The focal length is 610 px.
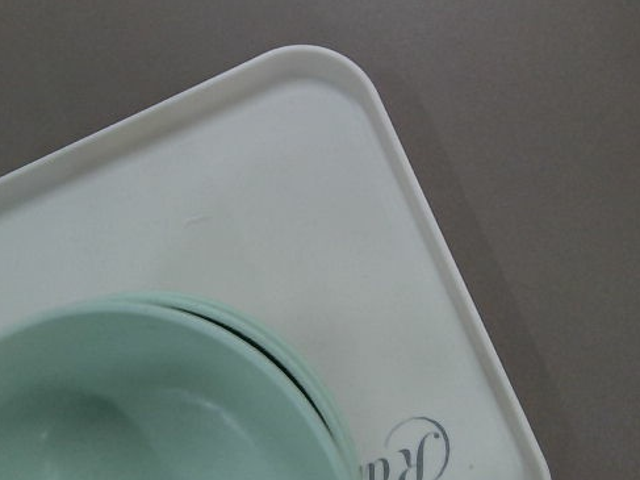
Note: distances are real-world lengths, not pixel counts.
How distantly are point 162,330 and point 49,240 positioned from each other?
0.303 feet

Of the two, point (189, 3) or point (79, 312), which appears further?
point (189, 3)

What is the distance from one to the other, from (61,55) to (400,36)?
0.495ft

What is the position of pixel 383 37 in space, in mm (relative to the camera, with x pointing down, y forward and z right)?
(-85, 255, 26)

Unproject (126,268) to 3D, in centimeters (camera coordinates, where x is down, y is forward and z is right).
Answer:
(1.2, 25.9, -8.3)

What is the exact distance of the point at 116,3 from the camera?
0.270 metres

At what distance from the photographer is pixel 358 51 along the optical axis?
0.256 meters

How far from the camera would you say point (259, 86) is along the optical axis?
256 mm

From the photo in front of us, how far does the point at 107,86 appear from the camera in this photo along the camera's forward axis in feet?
0.877

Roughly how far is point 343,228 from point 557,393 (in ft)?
0.345

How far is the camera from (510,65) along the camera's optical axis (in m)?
0.249

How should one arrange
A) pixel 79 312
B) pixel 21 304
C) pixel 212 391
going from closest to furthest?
pixel 79 312
pixel 212 391
pixel 21 304

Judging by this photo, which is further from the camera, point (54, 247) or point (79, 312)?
point (54, 247)

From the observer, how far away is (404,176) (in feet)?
0.795

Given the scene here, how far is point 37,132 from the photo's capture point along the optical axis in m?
0.269

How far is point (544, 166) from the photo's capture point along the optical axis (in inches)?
9.61

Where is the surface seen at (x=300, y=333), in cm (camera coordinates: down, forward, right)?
(3.8, 24.8, -0.8)

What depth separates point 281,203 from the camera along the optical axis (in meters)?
0.253

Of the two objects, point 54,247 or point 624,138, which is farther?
point 54,247

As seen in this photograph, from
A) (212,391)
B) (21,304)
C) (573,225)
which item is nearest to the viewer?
(212,391)

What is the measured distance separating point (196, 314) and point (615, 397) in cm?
16.6

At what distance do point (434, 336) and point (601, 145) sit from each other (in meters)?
0.100

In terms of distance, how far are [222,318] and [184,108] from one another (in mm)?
90
